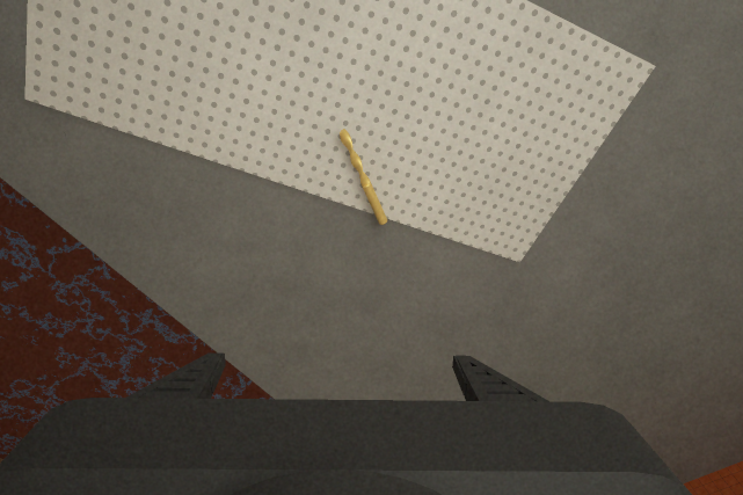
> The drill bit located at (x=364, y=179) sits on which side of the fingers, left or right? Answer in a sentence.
In this image, the drill bit located at (x=364, y=179) sits on the gripper's right.
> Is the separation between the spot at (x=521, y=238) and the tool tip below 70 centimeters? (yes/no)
yes
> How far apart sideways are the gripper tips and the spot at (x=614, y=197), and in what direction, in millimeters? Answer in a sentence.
The lateral shift required before the jaws line up with the spot at (x=614, y=197) is 270 millimeters right.
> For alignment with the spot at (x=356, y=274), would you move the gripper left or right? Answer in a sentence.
To bring the tool in line with the spot at (x=356, y=274), nudge it right.
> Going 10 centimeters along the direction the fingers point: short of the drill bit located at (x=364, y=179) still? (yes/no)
yes
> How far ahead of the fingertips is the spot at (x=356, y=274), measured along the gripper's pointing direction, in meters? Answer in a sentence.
For the fingertips to be even with the spot at (x=356, y=274), the arm must advance 0.329 meters.
